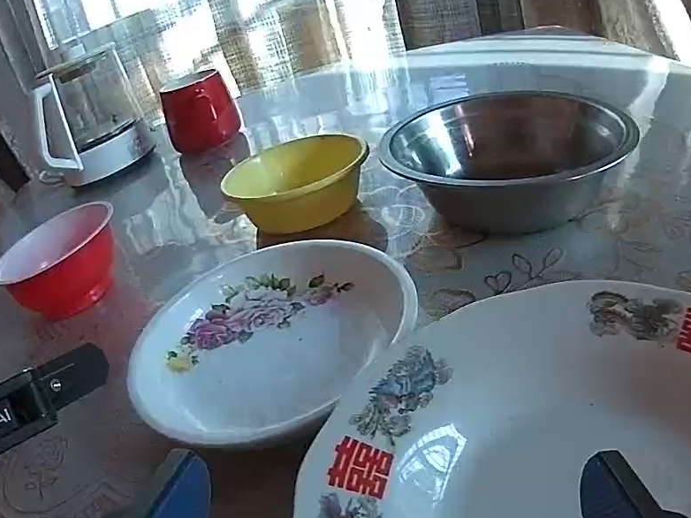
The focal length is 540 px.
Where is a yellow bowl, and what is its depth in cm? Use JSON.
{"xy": [323, 193], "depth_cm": 36.1}
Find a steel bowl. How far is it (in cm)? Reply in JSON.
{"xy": [500, 161], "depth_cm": 38.6}
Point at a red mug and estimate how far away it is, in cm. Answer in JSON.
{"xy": [201, 113], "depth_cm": 56.8}
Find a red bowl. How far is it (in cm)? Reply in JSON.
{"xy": [58, 264], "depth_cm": 32.4}
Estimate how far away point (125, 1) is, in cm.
106.8
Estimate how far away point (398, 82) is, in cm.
68.6
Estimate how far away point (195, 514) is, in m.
0.102
